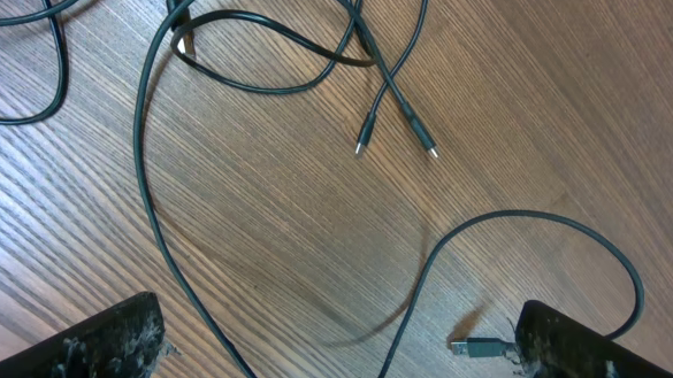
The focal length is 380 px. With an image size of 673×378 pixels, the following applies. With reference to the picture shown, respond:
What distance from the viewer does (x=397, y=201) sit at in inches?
10.38

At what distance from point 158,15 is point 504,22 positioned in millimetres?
223

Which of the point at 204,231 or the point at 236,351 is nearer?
the point at 204,231

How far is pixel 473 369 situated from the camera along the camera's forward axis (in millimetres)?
307

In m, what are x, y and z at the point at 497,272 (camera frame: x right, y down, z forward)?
(0.128, 0.067, 0.293)

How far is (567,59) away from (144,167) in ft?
0.992

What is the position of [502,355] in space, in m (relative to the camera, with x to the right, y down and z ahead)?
(0.138, 0.139, 0.308)

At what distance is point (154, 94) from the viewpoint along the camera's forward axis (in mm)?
219

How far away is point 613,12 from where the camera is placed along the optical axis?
27.0 cm

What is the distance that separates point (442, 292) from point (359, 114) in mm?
150

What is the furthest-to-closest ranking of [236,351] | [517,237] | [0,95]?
1. [517,237]
2. [236,351]
3. [0,95]

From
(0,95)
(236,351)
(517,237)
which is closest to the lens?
(0,95)

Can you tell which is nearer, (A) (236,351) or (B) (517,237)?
(A) (236,351)

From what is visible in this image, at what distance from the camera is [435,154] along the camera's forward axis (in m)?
0.260

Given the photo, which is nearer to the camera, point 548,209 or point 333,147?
point 333,147

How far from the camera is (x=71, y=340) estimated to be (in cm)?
6.7

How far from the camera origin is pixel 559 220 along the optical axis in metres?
0.296

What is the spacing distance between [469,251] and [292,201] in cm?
14.1

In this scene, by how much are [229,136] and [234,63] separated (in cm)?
4.4

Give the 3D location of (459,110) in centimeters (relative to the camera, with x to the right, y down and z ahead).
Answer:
(8.7, -5.5, 26.0)

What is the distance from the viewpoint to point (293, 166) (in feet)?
0.801

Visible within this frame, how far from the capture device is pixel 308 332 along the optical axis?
27.0 cm

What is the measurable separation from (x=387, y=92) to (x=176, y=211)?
0.510ft
